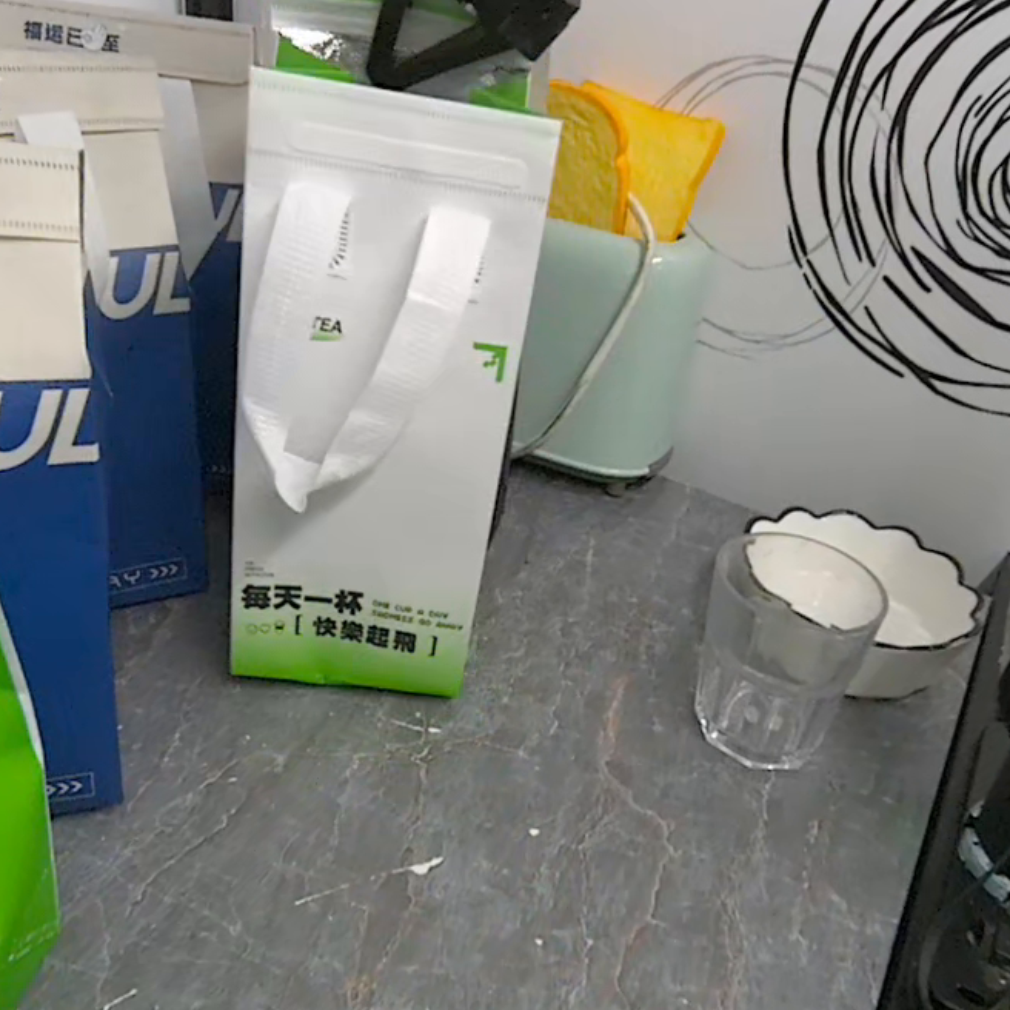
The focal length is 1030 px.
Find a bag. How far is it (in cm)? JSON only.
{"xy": [399, 188], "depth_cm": 42.5}
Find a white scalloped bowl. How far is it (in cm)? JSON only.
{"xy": [932, 605], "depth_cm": 59.2}
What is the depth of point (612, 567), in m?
0.667
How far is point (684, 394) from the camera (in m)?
0.757
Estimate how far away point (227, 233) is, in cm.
59.6
